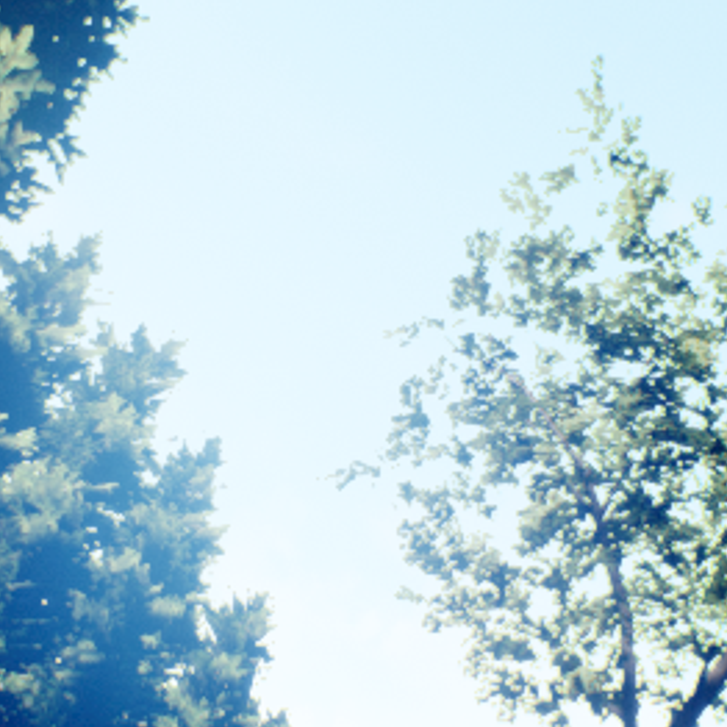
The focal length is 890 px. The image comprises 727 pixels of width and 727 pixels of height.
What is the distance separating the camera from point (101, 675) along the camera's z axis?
2154 centimetres

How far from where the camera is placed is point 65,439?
18.9 metres

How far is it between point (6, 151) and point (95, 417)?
10642mm

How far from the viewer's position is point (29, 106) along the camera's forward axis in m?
11.3

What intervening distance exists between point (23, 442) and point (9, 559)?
4392 millimetres

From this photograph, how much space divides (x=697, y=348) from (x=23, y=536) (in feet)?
46.3

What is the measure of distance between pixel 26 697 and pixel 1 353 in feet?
35.3

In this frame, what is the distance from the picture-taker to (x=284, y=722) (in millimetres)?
50395

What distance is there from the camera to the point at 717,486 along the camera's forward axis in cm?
1787

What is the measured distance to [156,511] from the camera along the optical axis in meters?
23.7

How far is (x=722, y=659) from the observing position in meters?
22.8

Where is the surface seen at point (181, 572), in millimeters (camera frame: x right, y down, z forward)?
(-4912, 5597, 23003)

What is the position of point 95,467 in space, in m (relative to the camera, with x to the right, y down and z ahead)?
(-6.16, 2.38, 19.56)

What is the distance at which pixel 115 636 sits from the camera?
71.9ft

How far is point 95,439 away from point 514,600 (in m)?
10.8

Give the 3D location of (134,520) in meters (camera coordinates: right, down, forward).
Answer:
(-6.33, 4.30, 23.52)

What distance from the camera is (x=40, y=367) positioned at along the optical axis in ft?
46.4
